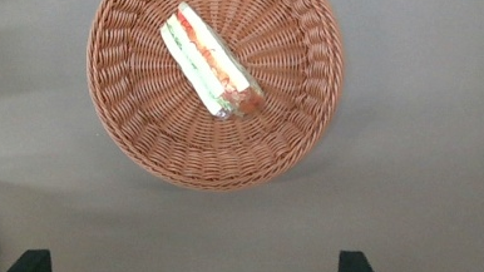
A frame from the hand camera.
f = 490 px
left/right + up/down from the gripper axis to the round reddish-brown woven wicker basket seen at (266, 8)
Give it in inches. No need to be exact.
Right by 2 in and up by 4 in.
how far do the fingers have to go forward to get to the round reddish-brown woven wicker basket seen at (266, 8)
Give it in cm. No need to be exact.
44 cm.
